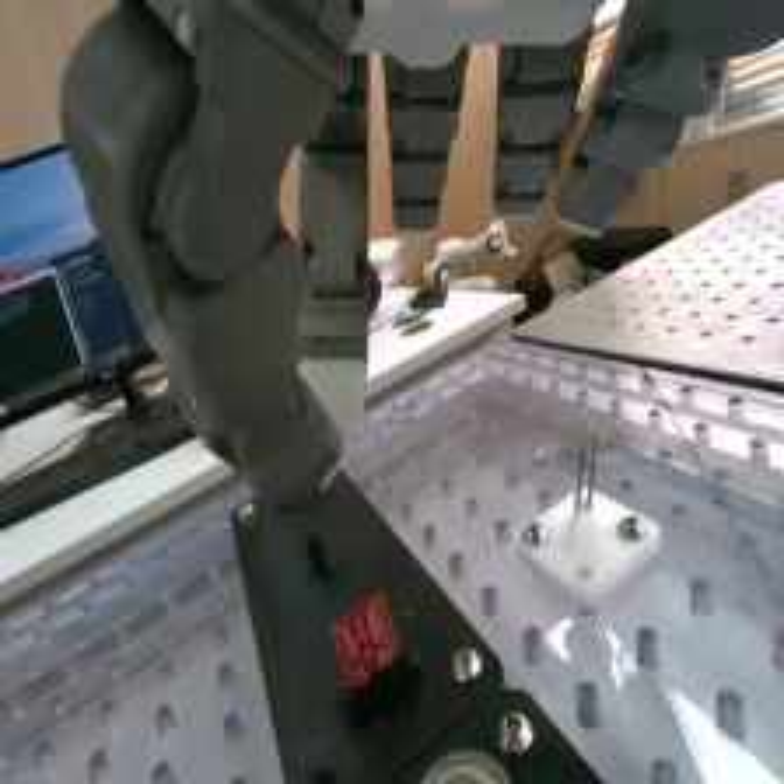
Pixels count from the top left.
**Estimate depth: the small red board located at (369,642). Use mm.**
Somewhere near 156 mm.

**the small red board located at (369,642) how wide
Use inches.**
0.8 in

